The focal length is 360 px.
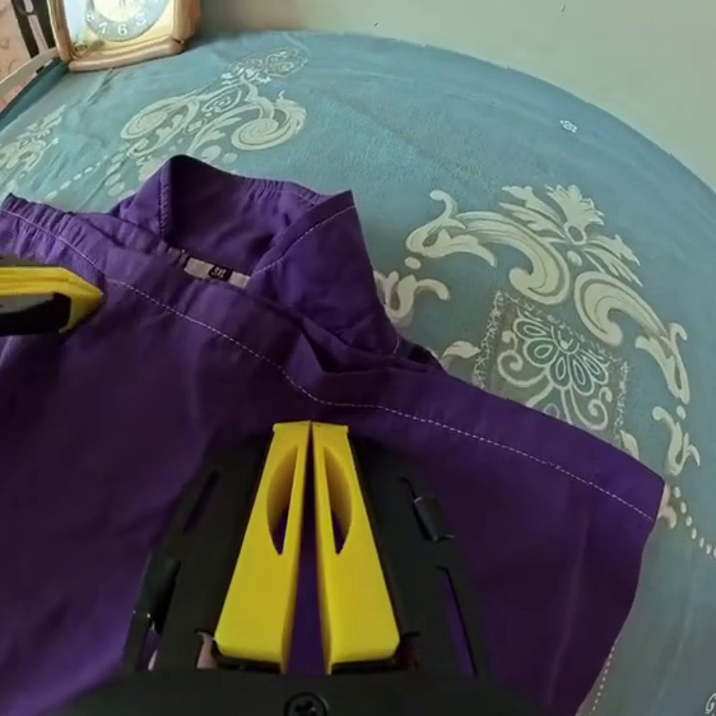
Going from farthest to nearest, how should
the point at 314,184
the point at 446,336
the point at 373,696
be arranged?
the point at 314,184
the point at 446,336
the point at 373,696

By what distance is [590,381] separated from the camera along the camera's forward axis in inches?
8.61

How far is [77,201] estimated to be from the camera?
29.5 centimetres

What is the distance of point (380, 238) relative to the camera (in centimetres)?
25.9

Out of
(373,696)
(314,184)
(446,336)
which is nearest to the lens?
(373,696)

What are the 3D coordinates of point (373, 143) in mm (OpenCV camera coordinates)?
(20, -203, 312)

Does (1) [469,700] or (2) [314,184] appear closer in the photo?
(1) [469,700]

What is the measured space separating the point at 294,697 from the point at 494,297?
0.248 m

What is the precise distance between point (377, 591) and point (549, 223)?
1.026ft

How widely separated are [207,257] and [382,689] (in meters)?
0.259

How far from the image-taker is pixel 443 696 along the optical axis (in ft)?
0.125

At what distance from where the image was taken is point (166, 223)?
239mm

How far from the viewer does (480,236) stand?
26.4 centimetres

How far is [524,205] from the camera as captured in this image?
283 mm

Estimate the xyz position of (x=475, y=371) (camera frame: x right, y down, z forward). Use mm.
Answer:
(73, 6, 216)

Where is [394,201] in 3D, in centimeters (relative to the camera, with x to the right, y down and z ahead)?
(3.1, -12.5, 27.7)

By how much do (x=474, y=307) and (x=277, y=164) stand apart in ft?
0.693

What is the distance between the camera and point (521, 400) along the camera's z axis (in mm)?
208

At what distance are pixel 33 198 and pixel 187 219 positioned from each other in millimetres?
291

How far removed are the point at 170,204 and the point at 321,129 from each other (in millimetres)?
172

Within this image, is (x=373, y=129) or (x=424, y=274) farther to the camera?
(x=373, y=129)

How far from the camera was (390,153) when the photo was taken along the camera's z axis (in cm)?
30.5

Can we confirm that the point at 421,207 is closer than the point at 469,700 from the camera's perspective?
No
